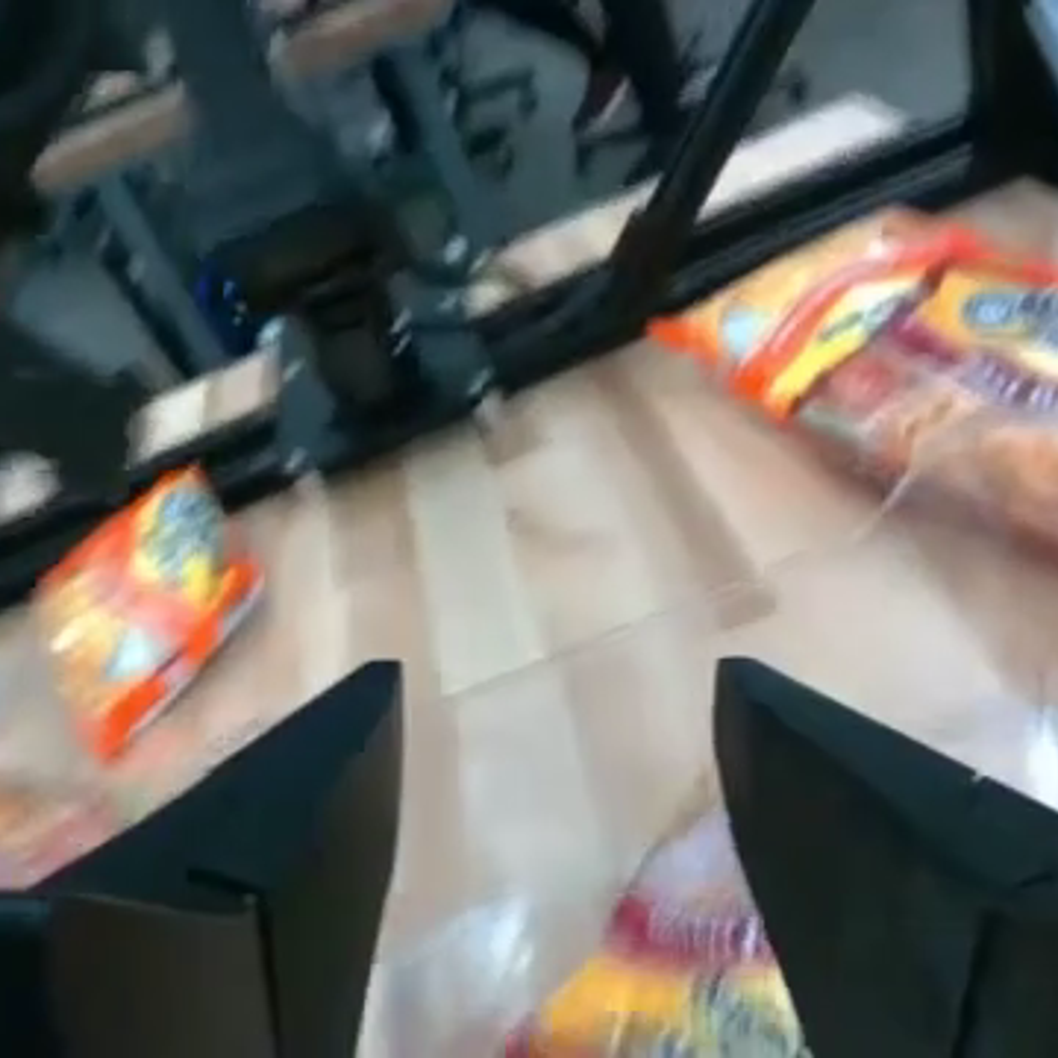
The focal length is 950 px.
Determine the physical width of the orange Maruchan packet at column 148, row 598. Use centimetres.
11.4
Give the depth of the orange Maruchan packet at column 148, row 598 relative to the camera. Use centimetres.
45.3
